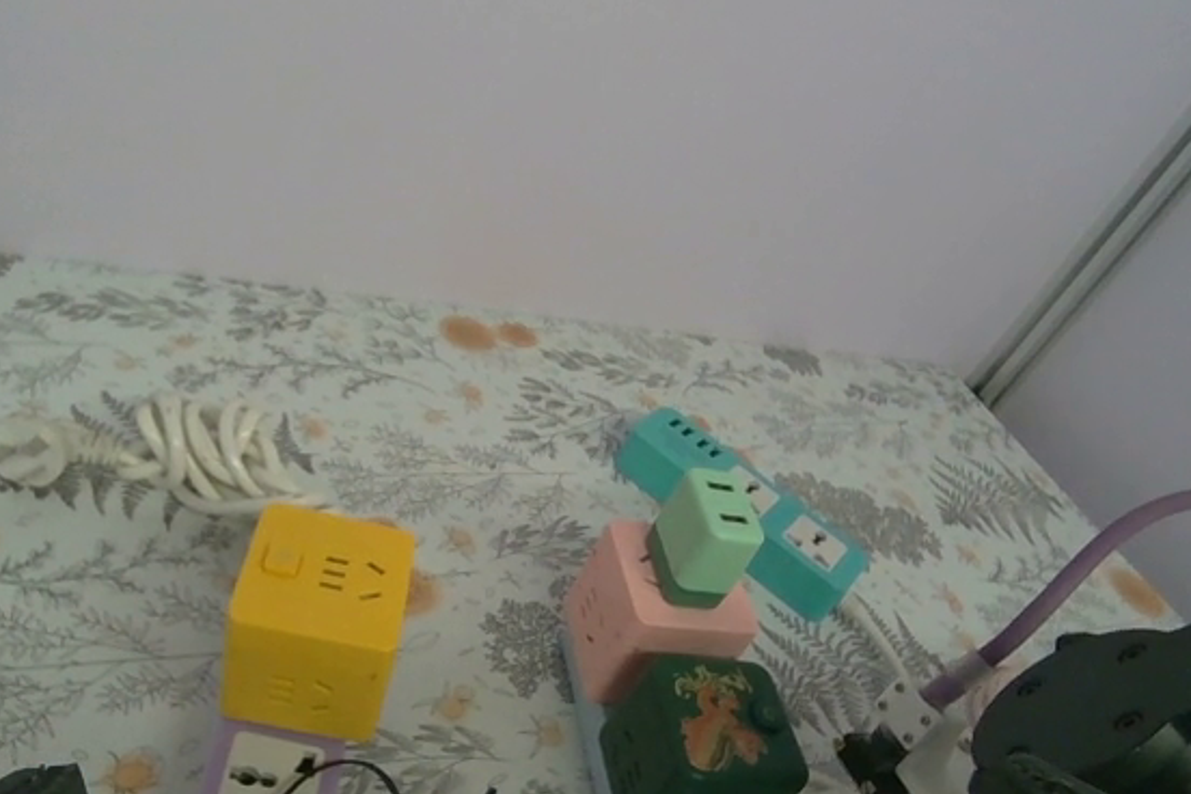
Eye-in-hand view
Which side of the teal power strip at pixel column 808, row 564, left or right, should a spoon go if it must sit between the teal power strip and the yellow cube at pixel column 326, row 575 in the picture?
left
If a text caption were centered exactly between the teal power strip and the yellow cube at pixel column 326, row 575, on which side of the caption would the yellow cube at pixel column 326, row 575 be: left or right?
left
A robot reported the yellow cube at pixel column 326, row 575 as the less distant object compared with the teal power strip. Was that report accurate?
yes
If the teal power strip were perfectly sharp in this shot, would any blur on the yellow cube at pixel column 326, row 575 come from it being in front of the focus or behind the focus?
in front of the focus
